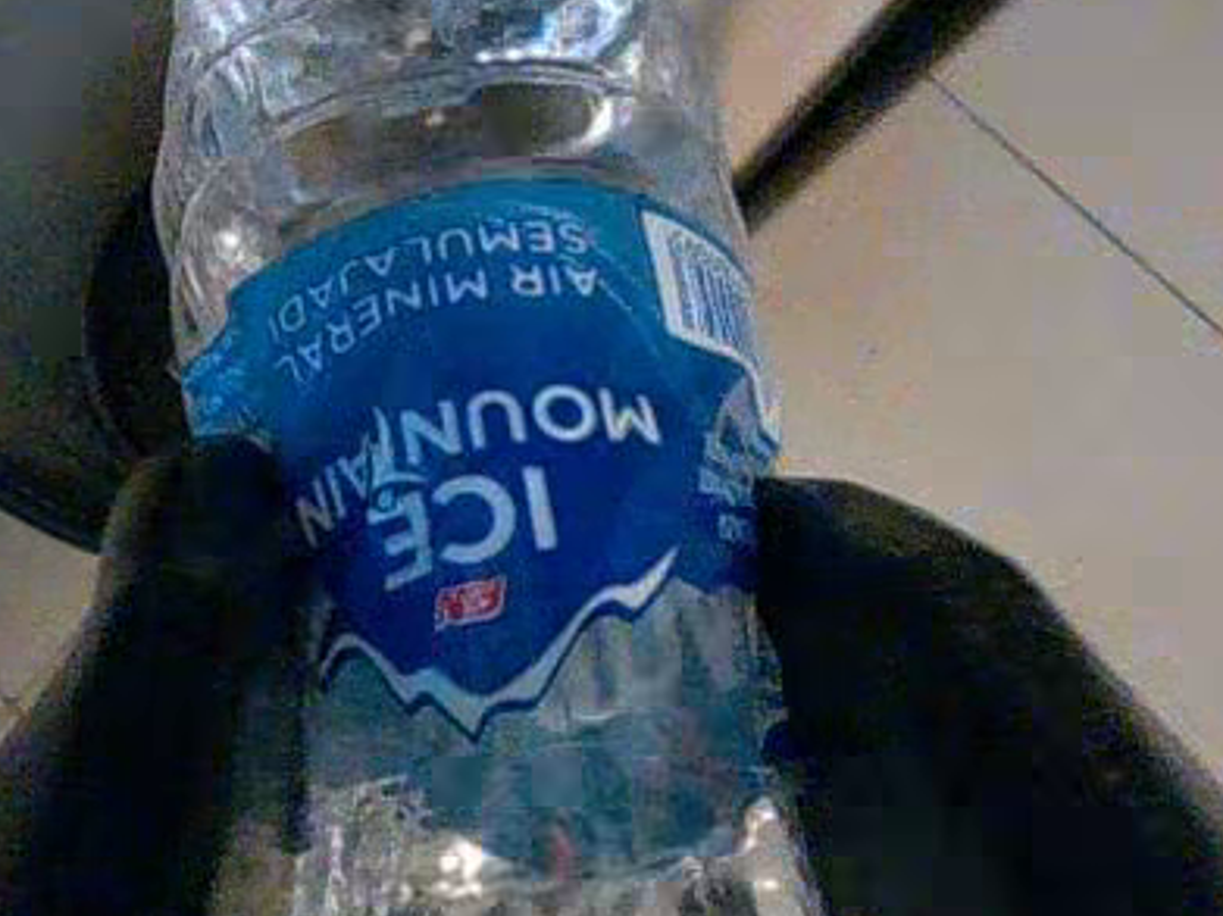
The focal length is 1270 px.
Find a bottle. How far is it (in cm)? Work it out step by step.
Position in the image: (448, 217)
Edge pixels: (261, 437), (767, 377)
Apparent size = √((767 - 261)² + (437 - 377)²) = 510 px
Actual size ≈ 4.0 cm
Depth = focal length · actual size / apparent size = 1270 · 4.0 / 510 = 10.0 cm
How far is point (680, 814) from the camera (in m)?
0.08
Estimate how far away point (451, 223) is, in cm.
9.6
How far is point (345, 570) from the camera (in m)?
0.09
